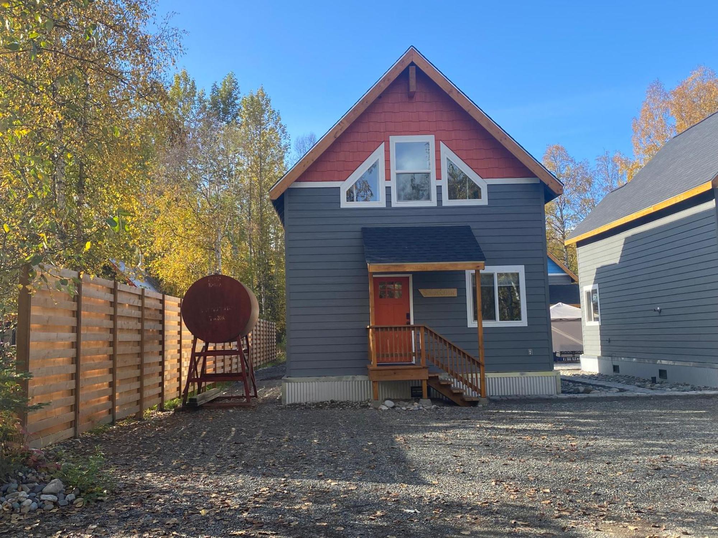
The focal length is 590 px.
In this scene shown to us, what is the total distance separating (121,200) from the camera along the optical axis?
47.4ft

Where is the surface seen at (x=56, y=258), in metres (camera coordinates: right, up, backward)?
(-4.57, 0.15, -8.95)

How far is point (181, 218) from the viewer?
2541cm

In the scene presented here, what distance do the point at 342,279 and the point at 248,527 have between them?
8894 mm

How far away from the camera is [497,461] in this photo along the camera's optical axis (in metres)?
6.79

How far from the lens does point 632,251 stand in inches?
687

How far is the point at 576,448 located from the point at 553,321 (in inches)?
763

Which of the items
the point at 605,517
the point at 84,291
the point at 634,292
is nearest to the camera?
the point at 605,517

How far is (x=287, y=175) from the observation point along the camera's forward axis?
42.6 feet

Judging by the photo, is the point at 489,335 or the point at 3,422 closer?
the point at 3,422

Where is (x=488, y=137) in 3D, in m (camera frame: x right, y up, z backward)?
(3.00, 3.04, -13.73)

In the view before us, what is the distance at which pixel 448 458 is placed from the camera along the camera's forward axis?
22.9ft

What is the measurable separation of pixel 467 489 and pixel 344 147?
371 inches

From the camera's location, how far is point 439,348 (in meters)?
13.2

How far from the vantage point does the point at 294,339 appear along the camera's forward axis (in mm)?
13047

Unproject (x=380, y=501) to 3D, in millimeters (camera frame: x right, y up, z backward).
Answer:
(186, -2029, -5176)

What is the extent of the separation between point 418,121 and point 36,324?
31.1ft

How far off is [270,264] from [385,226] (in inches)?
773

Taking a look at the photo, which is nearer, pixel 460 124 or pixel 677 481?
pixel 677 481

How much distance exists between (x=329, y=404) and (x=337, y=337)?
144 cm

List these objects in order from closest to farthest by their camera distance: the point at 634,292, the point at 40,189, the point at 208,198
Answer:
1. the point at 40,189
2. the point at 634,292
3. the point at 208,198

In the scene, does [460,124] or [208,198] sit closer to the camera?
[460,124]

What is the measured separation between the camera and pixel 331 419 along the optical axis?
1048 centimetres
